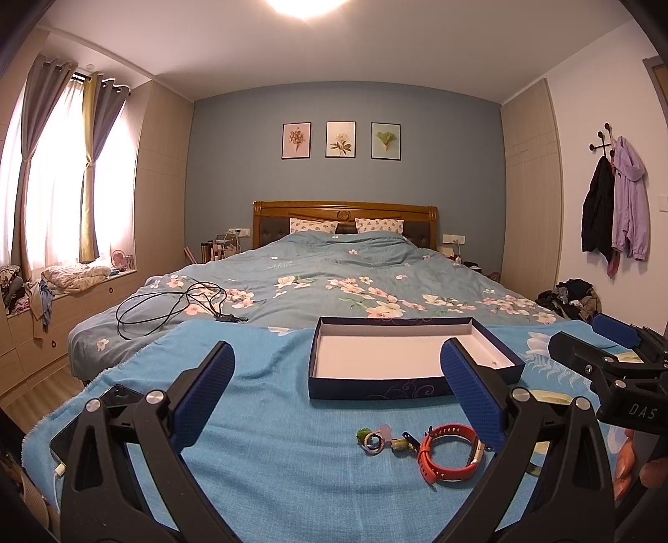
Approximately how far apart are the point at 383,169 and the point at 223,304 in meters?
2.05

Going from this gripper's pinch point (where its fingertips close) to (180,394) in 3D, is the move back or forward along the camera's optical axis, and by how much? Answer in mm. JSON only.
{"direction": "back", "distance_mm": 65}

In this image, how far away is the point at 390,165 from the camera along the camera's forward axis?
7.688ft

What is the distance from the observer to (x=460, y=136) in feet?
7.27

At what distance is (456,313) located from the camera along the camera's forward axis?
771 mm

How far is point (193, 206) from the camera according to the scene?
100.45 inches

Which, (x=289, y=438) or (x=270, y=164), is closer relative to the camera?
(x=289, y=438)

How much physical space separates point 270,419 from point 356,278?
85.9 cm

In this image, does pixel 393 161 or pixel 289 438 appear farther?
pixel 393 161

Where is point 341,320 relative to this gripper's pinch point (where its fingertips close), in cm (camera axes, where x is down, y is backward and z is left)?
(5.6, -32.2, -0.8)

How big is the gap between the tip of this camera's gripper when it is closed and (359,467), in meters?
0.15

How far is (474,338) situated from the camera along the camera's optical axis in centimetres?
42.3

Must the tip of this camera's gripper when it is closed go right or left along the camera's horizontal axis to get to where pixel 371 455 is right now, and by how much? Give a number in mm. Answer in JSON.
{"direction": "right", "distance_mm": 32}

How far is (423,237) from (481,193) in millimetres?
852

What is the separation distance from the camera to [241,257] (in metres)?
1.57

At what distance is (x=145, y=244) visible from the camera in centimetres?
197.2

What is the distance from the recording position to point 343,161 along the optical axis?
2368 mm

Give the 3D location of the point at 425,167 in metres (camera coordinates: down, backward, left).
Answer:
(-1.016, -2.319, -0.884)

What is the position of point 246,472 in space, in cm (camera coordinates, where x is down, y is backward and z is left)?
(17.3, -15.7, 7.7)

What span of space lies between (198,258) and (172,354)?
269.5cm

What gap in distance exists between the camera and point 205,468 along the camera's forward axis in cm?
15.0

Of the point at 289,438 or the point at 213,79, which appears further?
the point at 213,79

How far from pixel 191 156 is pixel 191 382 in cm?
317.7

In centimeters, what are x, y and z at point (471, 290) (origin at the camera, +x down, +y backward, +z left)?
(9.7, -108.8, -63.1)

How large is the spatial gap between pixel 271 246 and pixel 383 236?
36.38 inches
